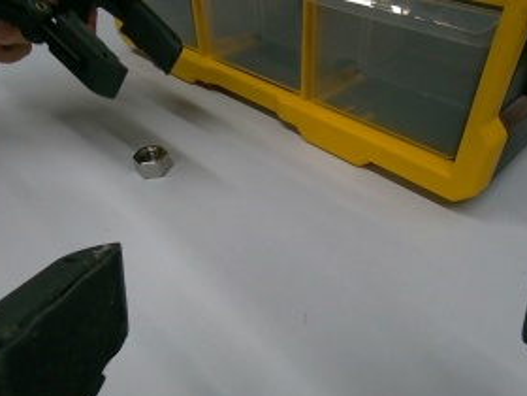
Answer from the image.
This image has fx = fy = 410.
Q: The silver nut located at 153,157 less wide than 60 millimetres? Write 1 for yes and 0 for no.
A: 1
